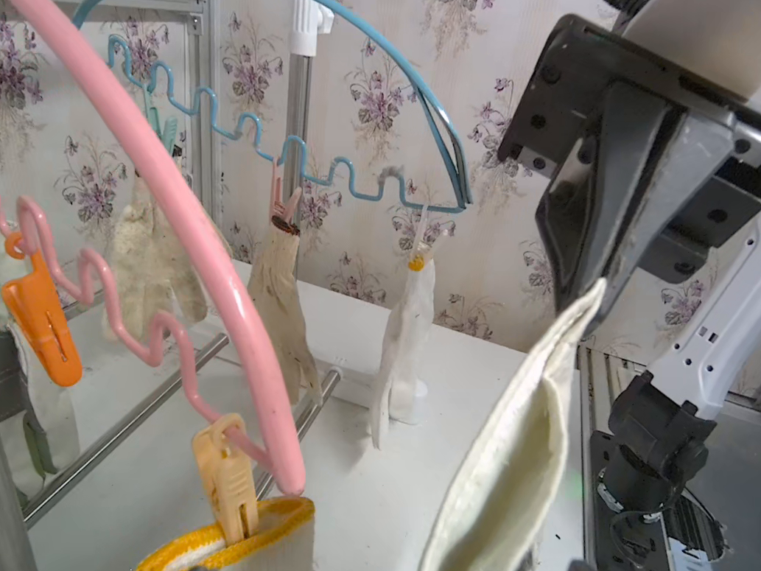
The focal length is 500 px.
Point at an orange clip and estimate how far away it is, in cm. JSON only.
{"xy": [29, 295], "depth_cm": 24.6}
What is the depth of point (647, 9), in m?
0.18
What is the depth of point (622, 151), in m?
0.17
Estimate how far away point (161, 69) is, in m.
0.79
